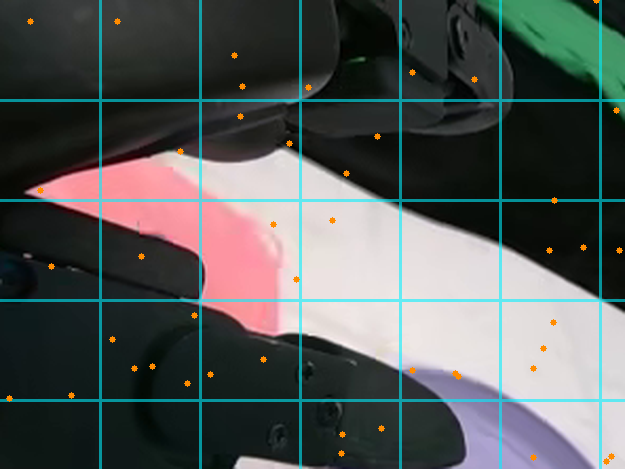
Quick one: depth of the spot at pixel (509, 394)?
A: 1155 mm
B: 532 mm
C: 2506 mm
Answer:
B
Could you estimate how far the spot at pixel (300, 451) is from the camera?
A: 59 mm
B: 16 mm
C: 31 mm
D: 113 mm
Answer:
D
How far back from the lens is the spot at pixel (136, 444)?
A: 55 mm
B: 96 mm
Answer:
B
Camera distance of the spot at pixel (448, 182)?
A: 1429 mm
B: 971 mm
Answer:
B
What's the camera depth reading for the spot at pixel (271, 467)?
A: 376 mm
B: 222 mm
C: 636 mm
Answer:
A
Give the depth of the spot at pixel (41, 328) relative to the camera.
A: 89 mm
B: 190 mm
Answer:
A
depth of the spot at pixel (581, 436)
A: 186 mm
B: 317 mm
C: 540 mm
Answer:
C
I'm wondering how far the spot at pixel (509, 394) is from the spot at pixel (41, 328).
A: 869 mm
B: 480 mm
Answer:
B
